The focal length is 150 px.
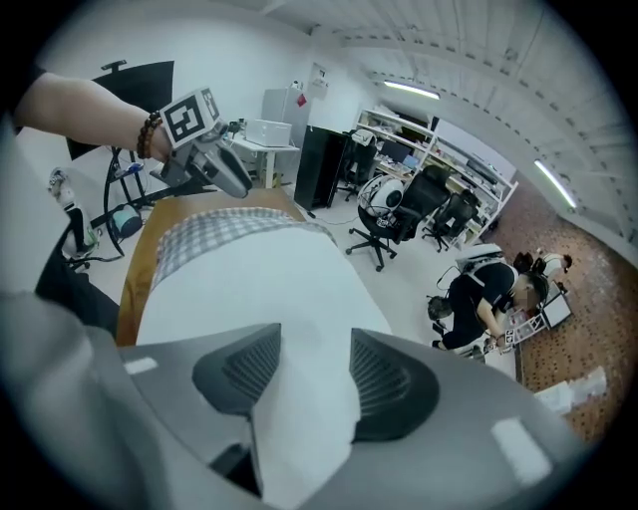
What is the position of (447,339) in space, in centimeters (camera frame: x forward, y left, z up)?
(89.4, -95.5, -67.7)

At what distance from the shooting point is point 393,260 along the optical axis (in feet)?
5.541

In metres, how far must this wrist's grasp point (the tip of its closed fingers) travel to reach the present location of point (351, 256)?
1.482

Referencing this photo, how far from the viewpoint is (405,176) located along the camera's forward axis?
2.354 metres

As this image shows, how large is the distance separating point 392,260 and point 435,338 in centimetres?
92.5

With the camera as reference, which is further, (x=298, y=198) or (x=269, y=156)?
(x=298, y=198)

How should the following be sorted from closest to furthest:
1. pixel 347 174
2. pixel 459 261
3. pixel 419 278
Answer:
pixel 459 261, pixel 419 278, pixel 347 174

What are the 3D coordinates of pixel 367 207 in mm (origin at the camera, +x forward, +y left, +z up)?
(1341, -401, 397)

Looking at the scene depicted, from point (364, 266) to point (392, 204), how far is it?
645mm

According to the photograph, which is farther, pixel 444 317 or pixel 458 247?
pixel 458 247

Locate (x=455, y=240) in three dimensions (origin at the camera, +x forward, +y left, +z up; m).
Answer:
(2.352, -2.465, 0.203)

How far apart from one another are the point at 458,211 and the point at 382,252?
58.40 inches

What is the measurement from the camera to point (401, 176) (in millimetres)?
2280

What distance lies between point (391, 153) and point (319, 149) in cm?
189.7

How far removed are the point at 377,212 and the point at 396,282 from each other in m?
0.723

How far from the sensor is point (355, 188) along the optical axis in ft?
8.346

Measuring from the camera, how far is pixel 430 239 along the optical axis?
236.4 cm

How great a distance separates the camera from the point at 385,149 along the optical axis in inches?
101.78

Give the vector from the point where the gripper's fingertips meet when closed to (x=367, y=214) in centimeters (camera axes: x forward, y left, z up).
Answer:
(129.6, -42.5, 40.0)

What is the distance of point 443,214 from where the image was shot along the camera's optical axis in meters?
2.044

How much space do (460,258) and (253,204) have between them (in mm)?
1545

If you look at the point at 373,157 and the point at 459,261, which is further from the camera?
the point at 373,157

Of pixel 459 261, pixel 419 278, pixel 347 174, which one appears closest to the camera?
pixel 459 261

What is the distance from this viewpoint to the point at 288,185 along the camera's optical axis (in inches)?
90.47

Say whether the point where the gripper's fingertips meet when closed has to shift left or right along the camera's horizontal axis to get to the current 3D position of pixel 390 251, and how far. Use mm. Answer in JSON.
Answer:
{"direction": "right", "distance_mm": 751}

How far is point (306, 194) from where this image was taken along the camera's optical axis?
1.884 m

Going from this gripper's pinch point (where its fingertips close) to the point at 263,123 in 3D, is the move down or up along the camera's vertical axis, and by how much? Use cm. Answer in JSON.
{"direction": "up", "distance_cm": 122.2}
